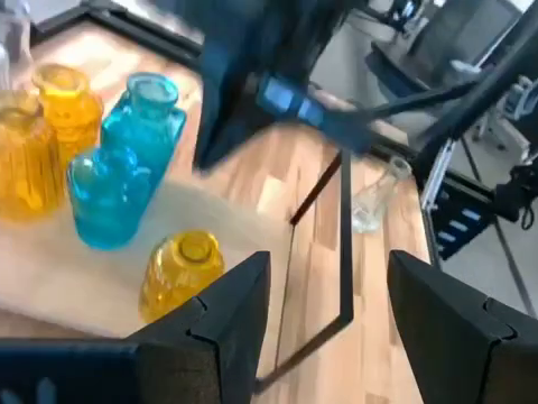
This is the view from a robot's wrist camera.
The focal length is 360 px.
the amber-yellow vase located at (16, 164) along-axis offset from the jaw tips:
18.7 cm
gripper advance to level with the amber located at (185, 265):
14.3 cm
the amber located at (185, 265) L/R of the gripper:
Left
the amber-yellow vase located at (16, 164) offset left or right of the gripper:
Left: 24.2 cm
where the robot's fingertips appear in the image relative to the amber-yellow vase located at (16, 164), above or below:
Below
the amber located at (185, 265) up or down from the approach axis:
Down
